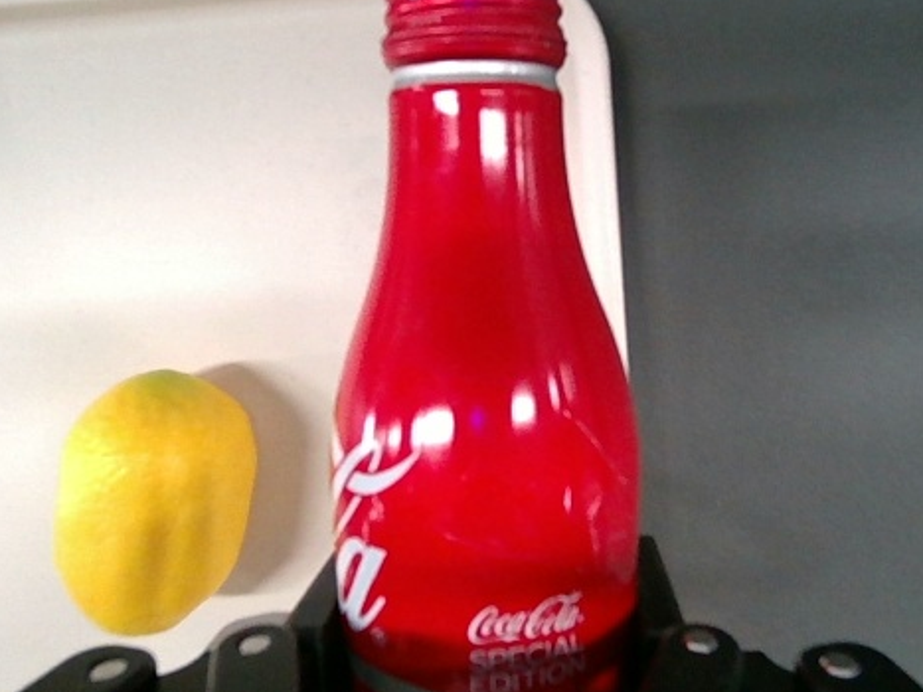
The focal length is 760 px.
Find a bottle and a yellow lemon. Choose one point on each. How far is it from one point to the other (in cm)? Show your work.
Bottle: pixel (485, 439), depth: about 10.5 cm
Yellow lemon: pixel (157, 483), depth: about 21.1 cm
Gap in the image plane: about 10.3 cm
Depth gap = 21.1 - 10.5 = 10.6 cm
Total distance = sqrt(gap in the image plane^2 + depth gap^2) = sqrt(10.3^2 + 10.6^2) = 14.8 cm
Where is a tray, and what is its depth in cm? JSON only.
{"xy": [143, 167], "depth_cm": 24.1}
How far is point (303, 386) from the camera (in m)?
0.251
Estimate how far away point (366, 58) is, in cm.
23.5
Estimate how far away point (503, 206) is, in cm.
10.7
